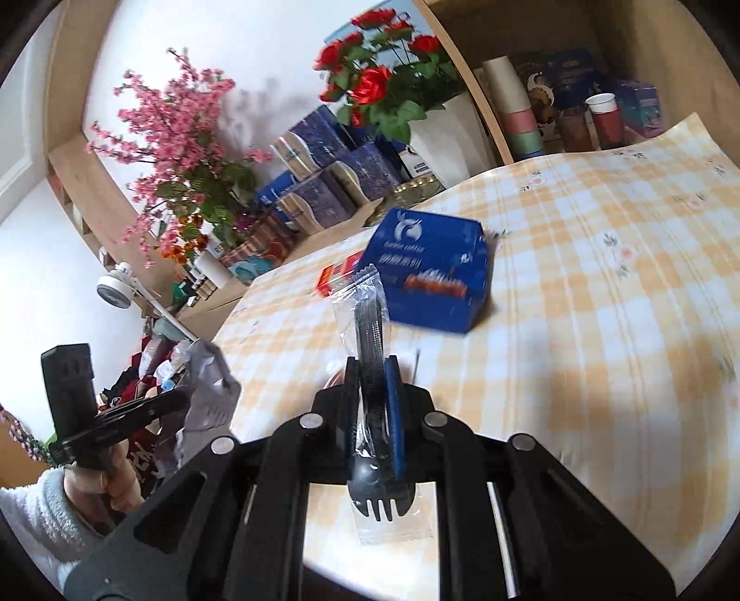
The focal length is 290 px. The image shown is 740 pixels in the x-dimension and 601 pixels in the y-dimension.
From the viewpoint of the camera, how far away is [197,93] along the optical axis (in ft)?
2.529

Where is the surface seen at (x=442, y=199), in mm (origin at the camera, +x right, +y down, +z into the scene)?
(133, -178, 495)

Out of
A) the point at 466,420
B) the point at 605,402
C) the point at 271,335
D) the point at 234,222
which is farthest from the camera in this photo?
the point at 234,222

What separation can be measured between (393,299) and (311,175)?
26.79 inches

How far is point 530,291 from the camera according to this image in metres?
0.250

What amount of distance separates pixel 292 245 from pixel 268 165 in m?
0.375

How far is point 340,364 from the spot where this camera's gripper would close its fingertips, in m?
0.213

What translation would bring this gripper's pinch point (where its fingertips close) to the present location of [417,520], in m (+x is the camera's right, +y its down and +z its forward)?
(0.033, 0.126, 0.028)

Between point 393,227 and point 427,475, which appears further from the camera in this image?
point 393,227

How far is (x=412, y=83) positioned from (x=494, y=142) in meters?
0.188

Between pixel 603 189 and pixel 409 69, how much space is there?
361mm

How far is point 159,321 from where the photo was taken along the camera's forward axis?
5.412 ft

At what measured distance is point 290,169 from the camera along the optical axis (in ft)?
2.605

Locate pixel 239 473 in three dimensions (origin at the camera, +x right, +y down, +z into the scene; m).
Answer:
(-0.038, 0.051, 0.064)

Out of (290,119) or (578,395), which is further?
(290,119)

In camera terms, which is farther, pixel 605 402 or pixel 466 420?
pixel 466 420

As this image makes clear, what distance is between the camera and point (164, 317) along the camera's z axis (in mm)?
1579

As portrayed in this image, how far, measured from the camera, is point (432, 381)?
24.7 cm

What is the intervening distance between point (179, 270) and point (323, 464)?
211.6 centimetres

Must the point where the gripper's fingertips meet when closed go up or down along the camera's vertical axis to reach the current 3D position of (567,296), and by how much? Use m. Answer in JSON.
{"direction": "up", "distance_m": 0.037}

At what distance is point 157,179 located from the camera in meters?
0.805

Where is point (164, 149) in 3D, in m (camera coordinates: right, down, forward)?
(-0.711, -0.506, 0.693)

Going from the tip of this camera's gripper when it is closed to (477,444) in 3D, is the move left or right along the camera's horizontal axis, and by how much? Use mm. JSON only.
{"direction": "right", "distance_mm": 29}

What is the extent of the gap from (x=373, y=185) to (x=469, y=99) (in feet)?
1.354

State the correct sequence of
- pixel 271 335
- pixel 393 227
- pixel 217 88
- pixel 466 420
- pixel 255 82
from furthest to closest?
1. pixel 255 82
2. pixel 217 88
3. pixel 271 335
4. pixel 393 227
5. pixel 466 420

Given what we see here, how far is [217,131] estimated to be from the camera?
910 millimetres

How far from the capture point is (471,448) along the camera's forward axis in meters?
0.067
